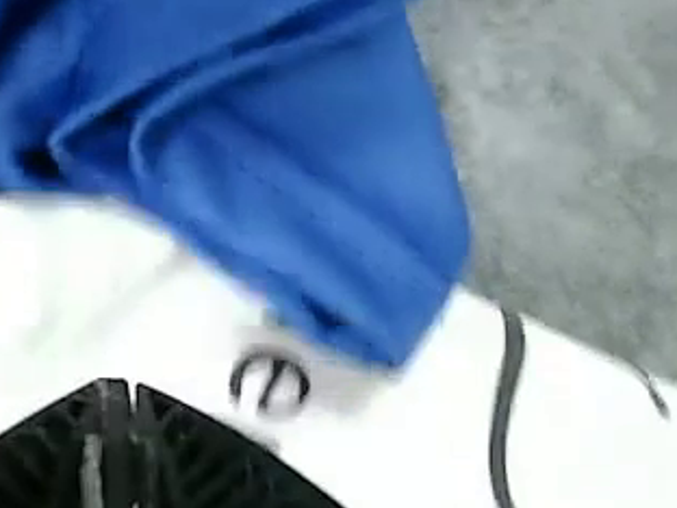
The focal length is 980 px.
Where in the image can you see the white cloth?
(14,333)

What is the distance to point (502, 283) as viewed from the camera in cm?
16.9

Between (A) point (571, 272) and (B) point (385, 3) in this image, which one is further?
(A) point (571, 272)

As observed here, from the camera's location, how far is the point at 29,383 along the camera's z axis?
0.13 m

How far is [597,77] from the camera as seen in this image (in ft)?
0.55

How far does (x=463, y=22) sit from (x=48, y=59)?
66 mm

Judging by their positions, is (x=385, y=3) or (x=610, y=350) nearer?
(x=385, y=3)

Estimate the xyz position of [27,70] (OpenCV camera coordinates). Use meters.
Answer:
(-0.044, -0.026, 0.136)

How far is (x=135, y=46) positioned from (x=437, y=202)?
0.160 ft

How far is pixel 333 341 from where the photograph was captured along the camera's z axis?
0.452 ft

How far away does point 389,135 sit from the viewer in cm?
14.4

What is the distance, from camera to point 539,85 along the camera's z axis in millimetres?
166

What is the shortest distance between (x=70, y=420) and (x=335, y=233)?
0.145ft

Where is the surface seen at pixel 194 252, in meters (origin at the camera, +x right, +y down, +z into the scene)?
(-0.020, 0.000, 0.137)

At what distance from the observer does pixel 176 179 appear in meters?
0.13

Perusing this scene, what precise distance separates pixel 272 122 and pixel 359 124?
0.50 inches

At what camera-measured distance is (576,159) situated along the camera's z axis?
169 mm
